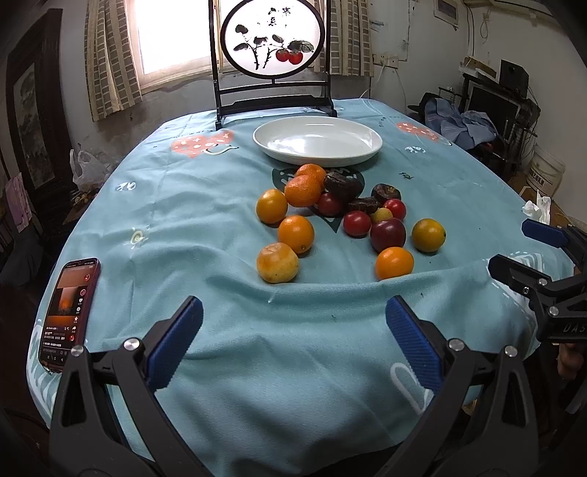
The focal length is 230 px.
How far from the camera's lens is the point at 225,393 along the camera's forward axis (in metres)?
0.12

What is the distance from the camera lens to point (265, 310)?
0.18m

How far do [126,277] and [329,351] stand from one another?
230mm

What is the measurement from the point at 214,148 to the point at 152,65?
110.7 cm

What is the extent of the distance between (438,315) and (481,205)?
27.0cm

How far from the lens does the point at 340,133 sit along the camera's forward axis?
1.582 ft

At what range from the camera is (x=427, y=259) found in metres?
0.22

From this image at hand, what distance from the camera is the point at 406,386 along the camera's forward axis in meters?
0.11

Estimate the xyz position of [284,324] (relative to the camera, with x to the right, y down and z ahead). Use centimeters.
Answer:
(-0.7, 7.5, 17.4)

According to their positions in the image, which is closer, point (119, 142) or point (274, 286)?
point (274, 286)

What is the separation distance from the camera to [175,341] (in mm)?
77

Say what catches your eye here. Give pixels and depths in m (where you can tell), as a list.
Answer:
- empty white plate (317, 141): 0.449 m
- framed round picture stand (273, 55): 0.507 m
- dark red plum (387, 235): 0.211 m
- phone (68, 312)

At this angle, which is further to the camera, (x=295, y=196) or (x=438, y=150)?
(x=438, y=150)

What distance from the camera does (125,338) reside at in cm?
15.0

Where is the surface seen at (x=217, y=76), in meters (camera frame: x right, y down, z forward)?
(-0.219, -0.452, 0.510)

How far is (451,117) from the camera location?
0.93 metres

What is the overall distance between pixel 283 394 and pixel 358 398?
4.9 cm
